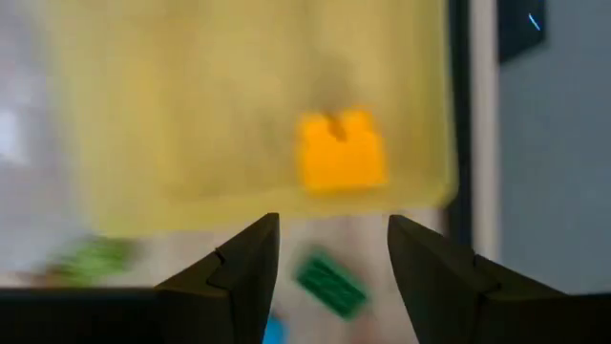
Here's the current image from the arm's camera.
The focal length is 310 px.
1. The green brick at pixel (328, 281) length? Roughly is fine.
Approx. 0.07 meters
2. the orange brick at pixel (341, 149) how wide
Roughly is fine.
Approx. 0.06 meters
3. is the green brick at pixel (328, 281) over 0.02 meters wide
Yes
4. What is the distance between the orange brick at pixel (341, 149) and the green brick at pixel (328, 281), measured point to point? Roughly is fine.
Approx. 0.11 meters
